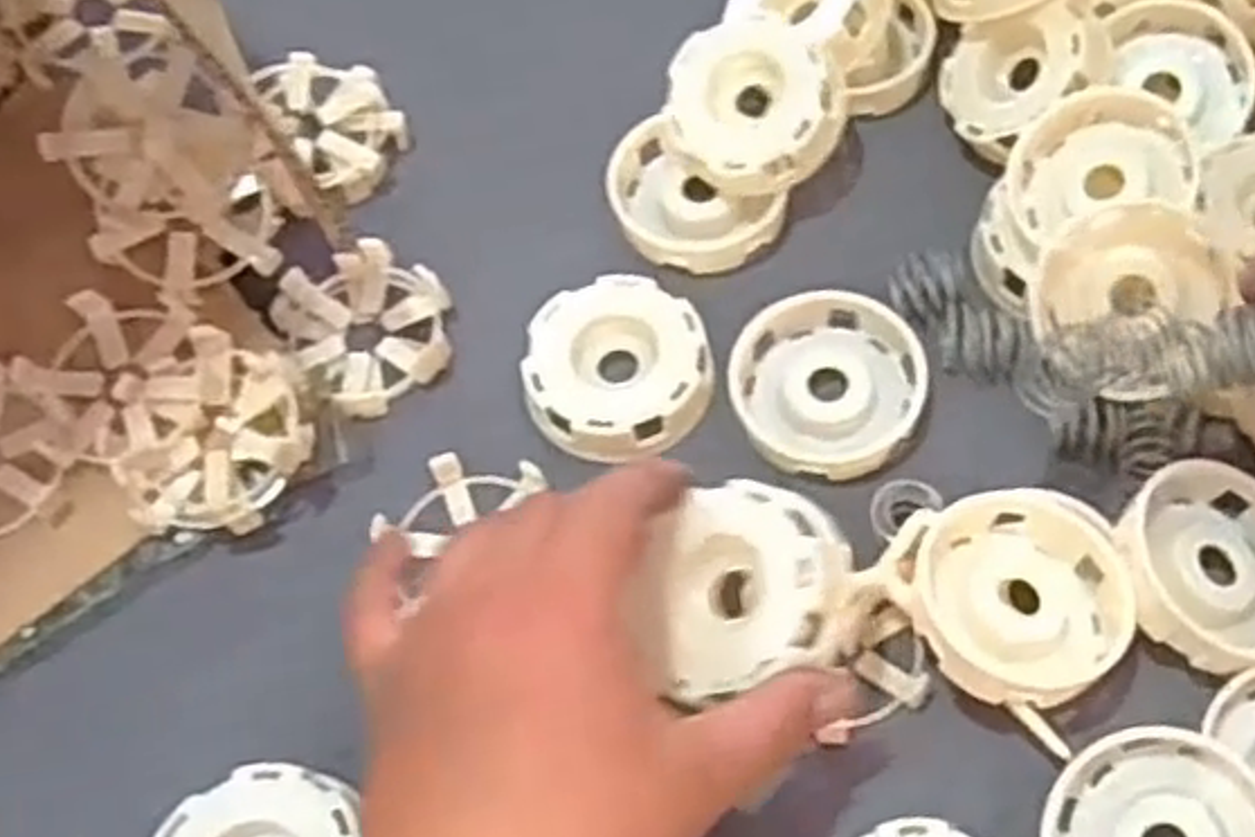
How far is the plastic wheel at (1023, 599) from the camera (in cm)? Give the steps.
Edge pixels: (908, 601), (1136, 601)
Actual size ≈ 7.2 cm
Size in pixels = 1136 - 908 = 228 px
Focal length ≈ 1380 px
Depth = focal length × actual size / size in pixels = 1380 × 7.2 / 228 = 43.6 cm
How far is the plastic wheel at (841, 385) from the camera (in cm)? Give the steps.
Edge pixels: (726, 385), (930, 385)
Actual size ≈ 7.3 cm
Size in pixels = 930 - 726 = 204 px
Depth = focal length × actual size / size in pixels = 1380 × 7.3 / 204 = 49.4 cm
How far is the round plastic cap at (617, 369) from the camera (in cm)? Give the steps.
Edge pixels: (519, 369), (714, 369)
Actual size ≈ 7.0 cm
Size in pixels = 714 - 519 = 195 px
Depth = focal length × actual size / size in pixels = 1380 × 7.0 / 195 = 49.5 cm
